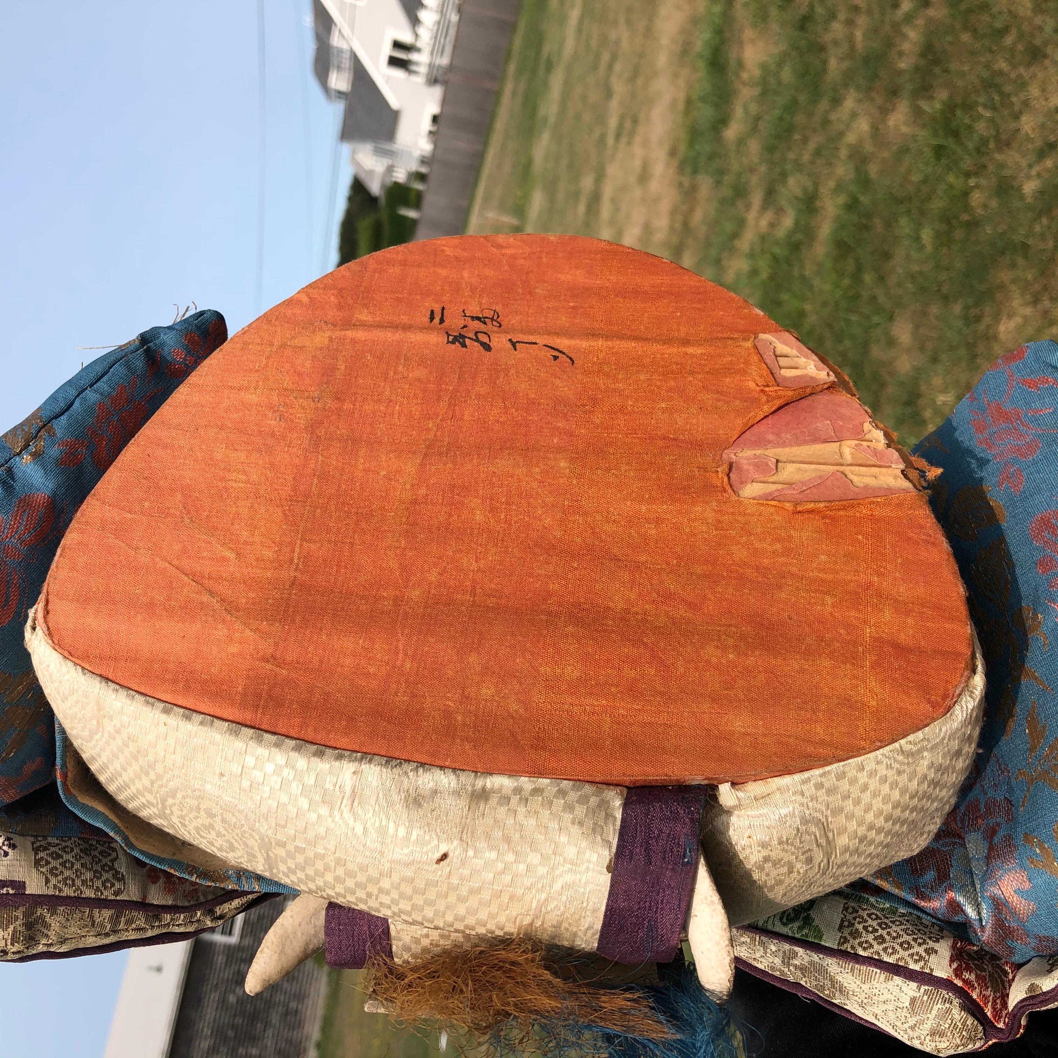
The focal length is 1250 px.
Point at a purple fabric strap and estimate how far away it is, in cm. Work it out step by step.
Pixel: (653, 873)
Endpoints: (632, 964), (672, 786)
Size in pixels = √((672 − 632)² + (964 − 786)²) = 182 px
True size ≈ 4.2 cm
Distance from the camera = focal length × true size ÷ size in pixels = 1250 × 4.2 ÷ 182 = 28.8 cm
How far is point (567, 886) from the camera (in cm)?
28.8
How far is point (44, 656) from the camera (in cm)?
31.5
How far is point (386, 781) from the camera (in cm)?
29.2
